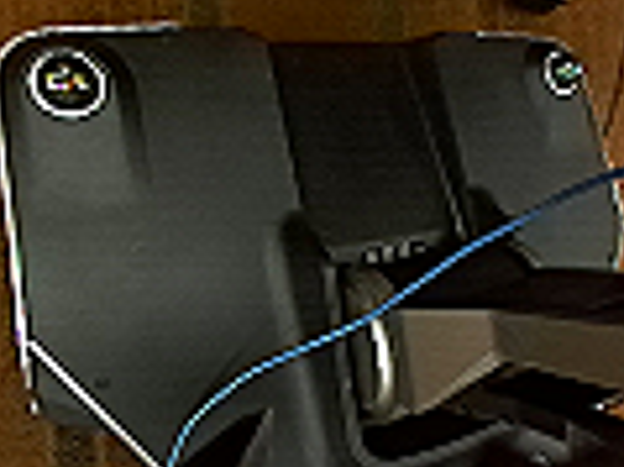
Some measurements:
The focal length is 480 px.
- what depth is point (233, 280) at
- From the viewpoint of this photo, point (233, 280) is 39.9 centimetres away.
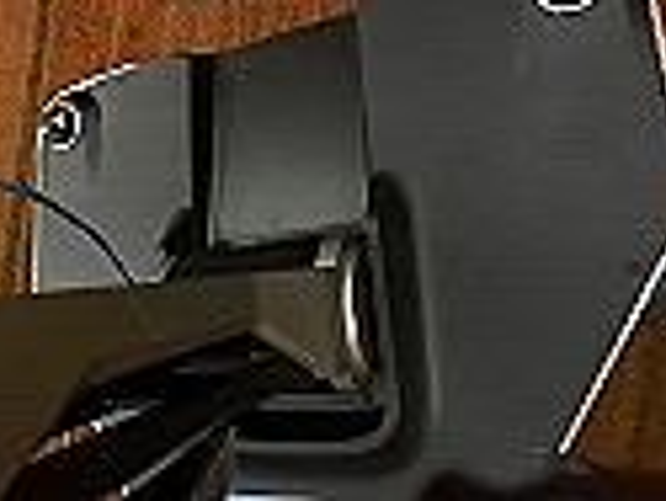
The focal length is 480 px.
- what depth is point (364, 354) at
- From the viewpoint of this photo, point (364, 354) is 34.0 centimetres away.
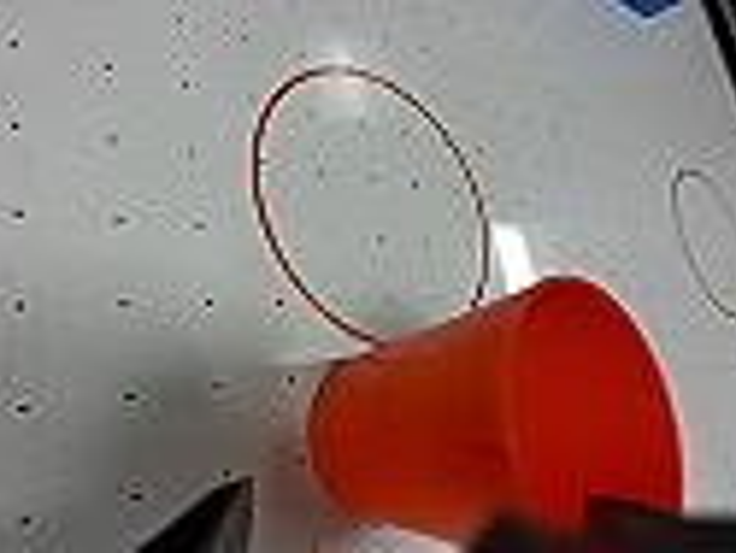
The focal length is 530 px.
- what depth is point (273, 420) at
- From the viewpoint of this photo, point (273, 420) is 16.4 centimetres away.
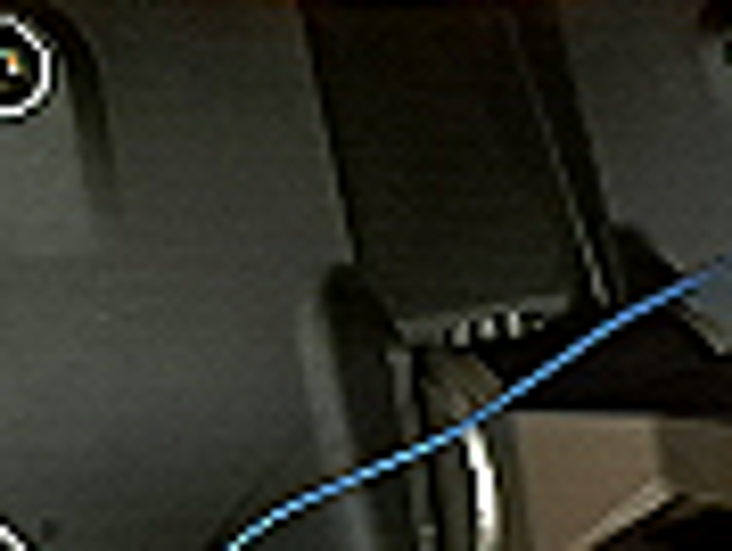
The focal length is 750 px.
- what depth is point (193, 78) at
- From the viewpoint of this photo, point (193, 78) is 42.9 centimetres away.
